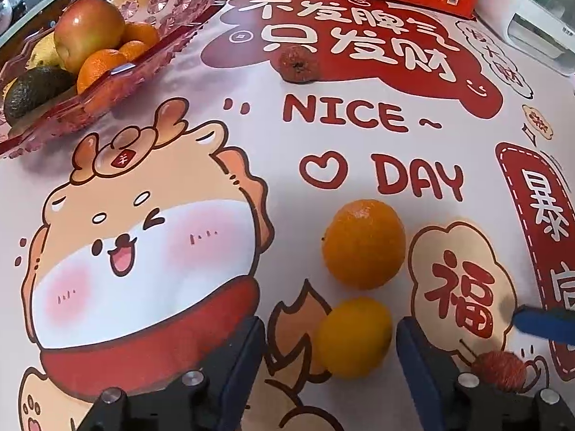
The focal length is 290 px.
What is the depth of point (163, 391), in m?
0.07
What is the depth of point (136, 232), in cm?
14.0
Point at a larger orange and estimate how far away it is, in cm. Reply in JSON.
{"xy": [363, 241], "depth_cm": 12.1}
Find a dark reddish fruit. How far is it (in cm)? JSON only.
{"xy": [503, 370], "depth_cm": 11.6}
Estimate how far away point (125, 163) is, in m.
0.15
